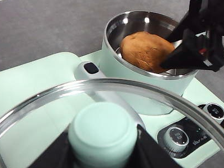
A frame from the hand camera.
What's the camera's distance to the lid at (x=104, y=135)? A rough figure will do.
10 cm
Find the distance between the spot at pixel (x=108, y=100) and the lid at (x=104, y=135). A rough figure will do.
16 cm
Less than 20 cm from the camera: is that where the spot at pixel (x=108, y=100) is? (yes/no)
no
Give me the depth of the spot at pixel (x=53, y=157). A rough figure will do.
9 cm
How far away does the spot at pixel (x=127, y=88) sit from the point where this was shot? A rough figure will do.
19 cm
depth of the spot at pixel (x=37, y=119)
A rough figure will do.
32 cm
